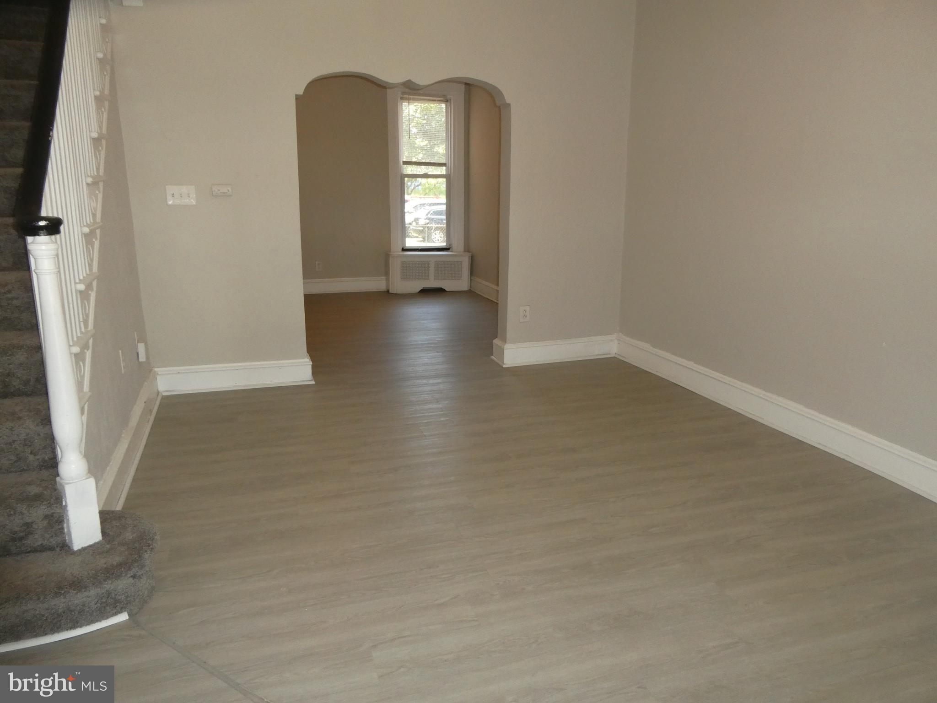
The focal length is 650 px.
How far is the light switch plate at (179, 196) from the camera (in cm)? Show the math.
Edge pixels: (165, 195), (196, 195)
Real size ≈ 18.5 cm
Size in pixels = 196 - 165 = 31 px
Depth = focal length × real size / size in pixels = 650 × 18.5 / 31 = 387.9 cm
